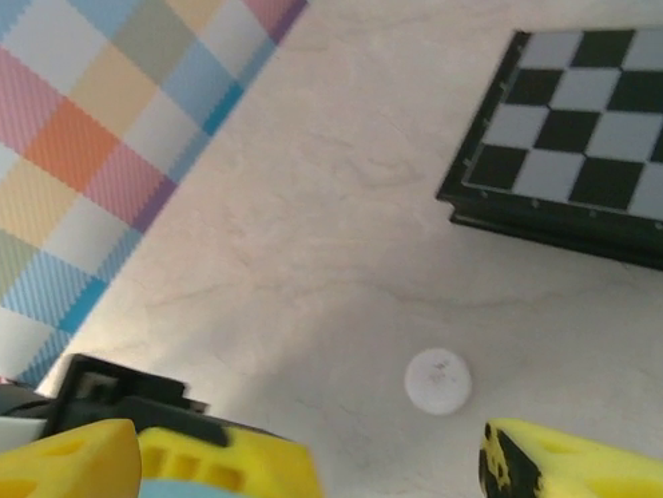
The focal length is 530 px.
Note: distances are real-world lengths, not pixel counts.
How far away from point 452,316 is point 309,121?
1.016 feet

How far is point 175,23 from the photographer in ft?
2.217

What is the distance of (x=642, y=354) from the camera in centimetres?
35.7

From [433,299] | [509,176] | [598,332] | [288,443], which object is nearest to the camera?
[288,443]

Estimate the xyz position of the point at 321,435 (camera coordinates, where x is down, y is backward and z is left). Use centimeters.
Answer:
(15.5, -43.6, 0.9)

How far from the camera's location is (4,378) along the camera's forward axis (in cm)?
67.8

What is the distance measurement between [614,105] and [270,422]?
0.377m

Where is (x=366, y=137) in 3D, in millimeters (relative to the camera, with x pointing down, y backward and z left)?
(-120, -568, -37)

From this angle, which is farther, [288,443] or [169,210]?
[169,210]

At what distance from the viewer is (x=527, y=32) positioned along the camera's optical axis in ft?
1.552

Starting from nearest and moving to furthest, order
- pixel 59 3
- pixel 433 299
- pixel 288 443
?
1. pixel 288 443
2. pixel 433 299
3. pixel 59 3

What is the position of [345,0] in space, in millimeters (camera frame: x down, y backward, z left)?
(-333, -704, -18)

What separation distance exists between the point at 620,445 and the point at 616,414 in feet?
0.062

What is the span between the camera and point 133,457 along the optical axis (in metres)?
0.089

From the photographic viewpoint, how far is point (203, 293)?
0.577 m

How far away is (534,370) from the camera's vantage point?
38.4cm

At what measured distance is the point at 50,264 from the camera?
0.667 metres

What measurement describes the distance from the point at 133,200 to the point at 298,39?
0.319 meters

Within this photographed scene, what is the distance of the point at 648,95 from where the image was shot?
39.3 cm

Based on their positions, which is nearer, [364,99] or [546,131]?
[546,131]

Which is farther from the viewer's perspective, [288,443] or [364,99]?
[364,99]

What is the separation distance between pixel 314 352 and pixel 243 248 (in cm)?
16.2

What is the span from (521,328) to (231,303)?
0.289 metres
